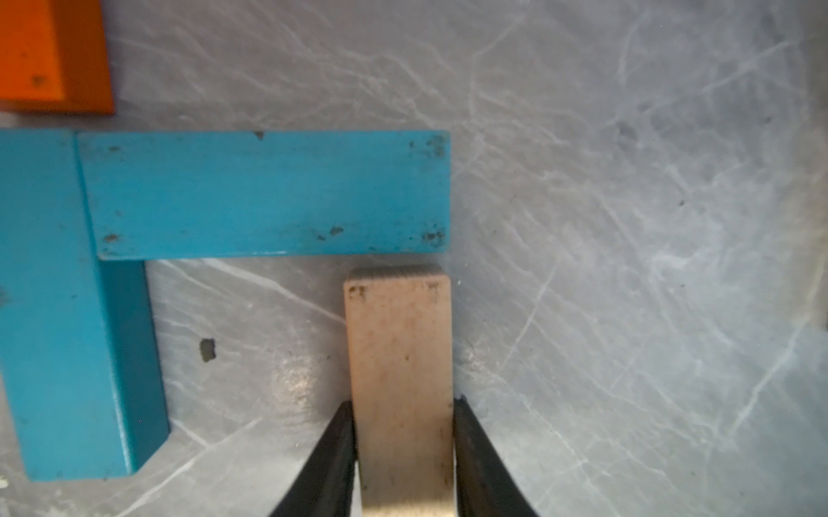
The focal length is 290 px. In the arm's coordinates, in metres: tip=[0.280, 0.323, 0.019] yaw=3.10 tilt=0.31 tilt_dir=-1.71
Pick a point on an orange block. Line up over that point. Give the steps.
Orange block: at (73, 69)
Going straight down, the gripper lands at: (407, 418)
Error right in the image: about -0.082 m
Error up in the image: about 0.095 m
Image right, in the arm's axes = (cos(yaw), sin(yaw)) = (cos(3.10), sin(3.10)) = (-0.999, 0.042)
Image up, in the arm's axes = (-sin(yaw), cos(yaw)) = (-0.042, -0.999)
Move = error right * image right + error up * image up = -0.082 * (-0.999, 0.042) + 0.095 * (-0.042, -0.999) = (0.078, -0.098) m
Goal = tip + move = (0.280, 0.323) + (0.078, -0.098) = (0.358, 0.225) m
Distance to move = sqrt(0.078^2 + (-0.098)^2) = 0.125 m
Lined up before the move (within 0.02 m)? 0.125 >= 0.02, so no
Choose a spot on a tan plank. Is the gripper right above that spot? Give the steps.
Tan plank: at (398, 300)
Going straight down, the gripper lands at: (407, 418)
Error right in the image: about -0.003 m
Error up in the image: about 0.041 m
Image right, in the arm's axes = (cos(yaw), sin(yaw)) = (cos(3.10), sin(3.10)) = (-0.999, 0.042)
Image up, in the arm's axes = (-sin(yaw), cos(yaw)) = (-0.042, -0.999)
Move = error right * image right + error up * image up = -0.003 * (-0.999, 0.042) + 0.041 * (-0.042, -0.999) = (0.001, -0.041) m
Goal = tip + move = (0.280, 0.323) + (0.001, -0.041) = (0.281, 0.282) m
Distance to move = sqrt(0.001^2 + (-0.041)^2) = 0.041 m
Lined up (within 0.02 m)? 0.041 >= 0.02, so no
